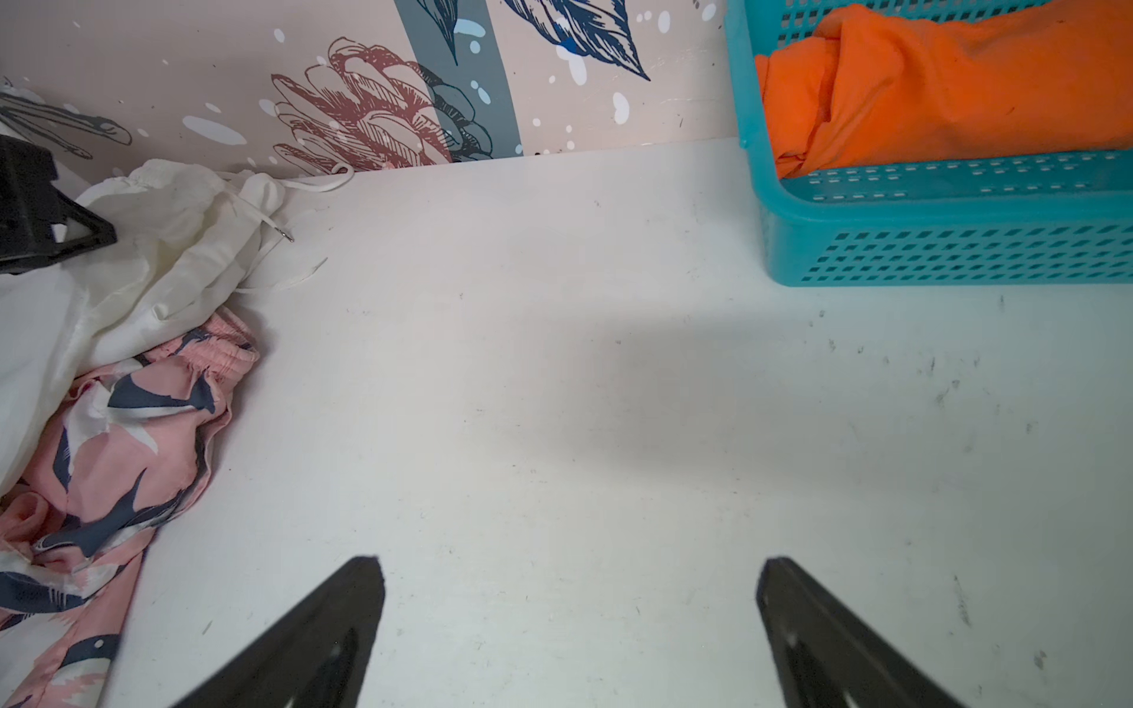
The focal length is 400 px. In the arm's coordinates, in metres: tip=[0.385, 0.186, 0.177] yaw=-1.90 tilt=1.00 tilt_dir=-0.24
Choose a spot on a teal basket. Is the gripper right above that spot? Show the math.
Teal basket: at (1028, 217)
Spot straight below the gripper: (607, 591)
Offset right in the image ≈ 0.226 m
Offset up in the image ≈ 0.153 m
Image right, in the arm's axes = (cos(yaw), sin(yaw)) = (cos(-1.90), sin(-1.90)) = (-0.323, -0.946)
Image up, in the arm's axes = (-sin(yaw), cos(yaw)) = (0.946, -0.323)
Move = offset right · image right + offset up · image up = 0.226 · (-0.323, -0.946) + 0.153 · (0.946, -0.323) = (0.072, -0.263) m
Goal = tip + move = (0.385, 0.186) + (0.072, -0.263) = (0.457, -0.077) m
Distance to move = √(0.072² + (-0.263)²) = 0.273 m
Lined up (within 0.02 m)? 0.273 ≥ 0.02, so no
